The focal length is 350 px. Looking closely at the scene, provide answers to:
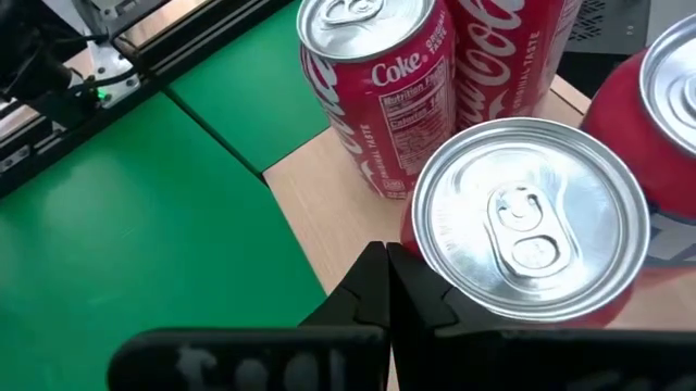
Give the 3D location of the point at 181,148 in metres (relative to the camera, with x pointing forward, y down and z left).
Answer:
(0.367, -0.051, 0.178)

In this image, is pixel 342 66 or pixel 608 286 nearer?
pixel 608 286

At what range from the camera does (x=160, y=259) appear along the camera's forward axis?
319 millimetres

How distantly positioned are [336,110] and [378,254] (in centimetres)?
7.5

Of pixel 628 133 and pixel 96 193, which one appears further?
pixel 96 193

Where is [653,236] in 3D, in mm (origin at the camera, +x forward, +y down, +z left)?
(113, 13, -98)

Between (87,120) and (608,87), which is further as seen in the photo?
(87,120)

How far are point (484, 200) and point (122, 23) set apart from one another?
546mm

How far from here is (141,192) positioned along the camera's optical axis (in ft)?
1.171

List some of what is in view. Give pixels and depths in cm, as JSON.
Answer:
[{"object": "silver-topped can", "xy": [525, 217], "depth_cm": 9.1}]

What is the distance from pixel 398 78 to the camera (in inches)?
5.08

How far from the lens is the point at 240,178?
0.331m

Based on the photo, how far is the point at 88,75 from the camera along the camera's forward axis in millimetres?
430

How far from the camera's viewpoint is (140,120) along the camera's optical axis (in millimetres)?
402

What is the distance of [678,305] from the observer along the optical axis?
0.170m

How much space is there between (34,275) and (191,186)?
0.188 meters

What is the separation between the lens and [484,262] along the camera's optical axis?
90mm
